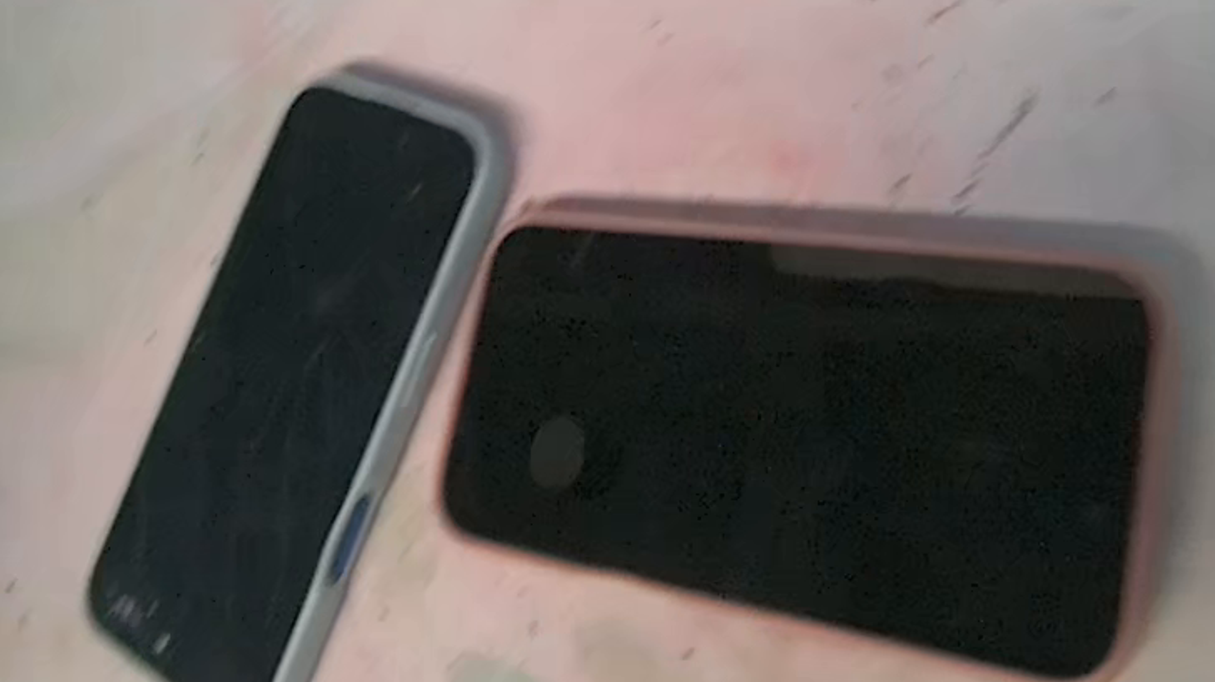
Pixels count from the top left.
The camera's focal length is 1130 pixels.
<question>Which is farther away in this picture, the pale-cased phone at <291, 406> or the pink-cased phone at <808, 447>?</question>
<answer>the pale-cased phone</answer>
<question>What's the biggest dimension of the pink-cased phone at <808, 447>?</question>
<answer>about 5.6 inches</answer>
